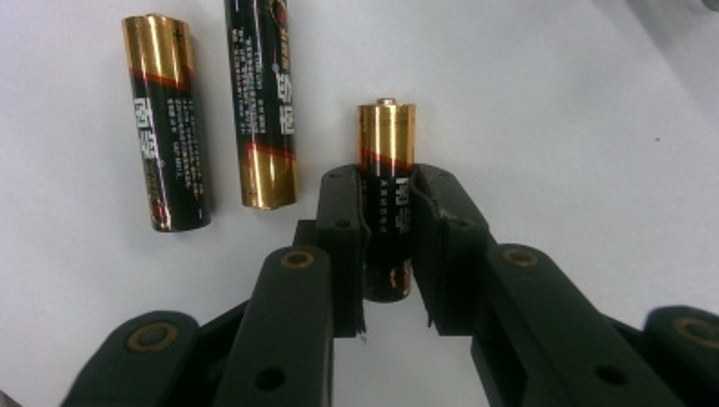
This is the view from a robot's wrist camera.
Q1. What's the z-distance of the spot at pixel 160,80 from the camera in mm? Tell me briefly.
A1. 89 mm, roughly.

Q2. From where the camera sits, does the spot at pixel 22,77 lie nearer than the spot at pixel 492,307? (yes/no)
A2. no

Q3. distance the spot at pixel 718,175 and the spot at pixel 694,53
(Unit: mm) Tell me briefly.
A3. The distance is about 34 mm.

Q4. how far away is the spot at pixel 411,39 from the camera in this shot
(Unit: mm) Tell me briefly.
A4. Around 100 mm.

